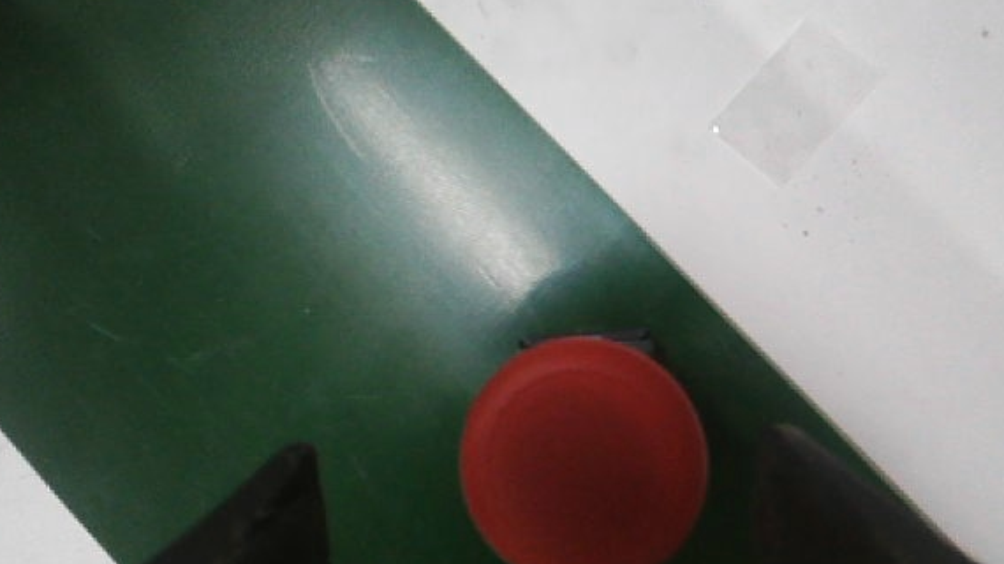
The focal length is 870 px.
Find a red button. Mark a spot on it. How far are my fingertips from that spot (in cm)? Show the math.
Where the fingertips would meet: at (553, 505), depth ≈ 11.7 cm
Red button: at (582, 455), depth ≈ 13.1 cm
Forward = object depth − fingertip depth = 13.1 − 11.7 = 1.4 cm
Right of the fingertips ≈ 0.5 cm
Down from the fingertips ≈ -0.3 cm
Distance = √(forward² + right² + down²) = √(1.4² + 0.5² + (-0.3)²) = 1.5 cm
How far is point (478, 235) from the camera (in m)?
0.208
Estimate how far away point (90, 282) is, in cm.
21.5
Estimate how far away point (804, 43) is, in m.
0.270
